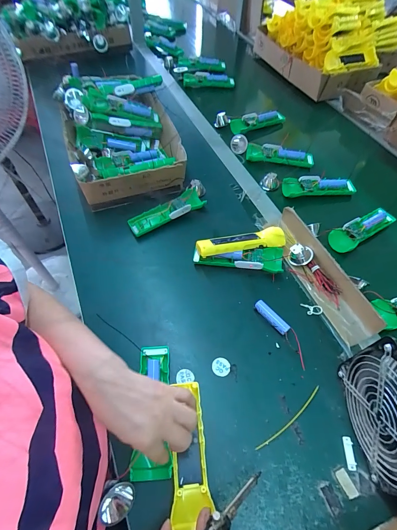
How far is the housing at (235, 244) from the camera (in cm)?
53.4
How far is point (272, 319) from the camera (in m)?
0.464
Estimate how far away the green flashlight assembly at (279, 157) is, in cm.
71.0
